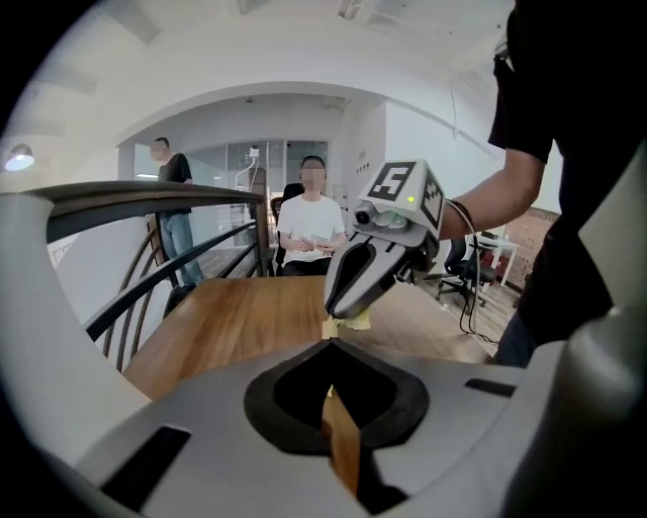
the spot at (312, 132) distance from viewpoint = 2.56 m.
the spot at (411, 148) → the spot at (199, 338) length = 1.95 m.
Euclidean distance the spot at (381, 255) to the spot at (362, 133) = 2.35 m.
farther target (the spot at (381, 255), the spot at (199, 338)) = The spot at (199, 338).
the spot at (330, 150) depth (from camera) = 2.69 m.
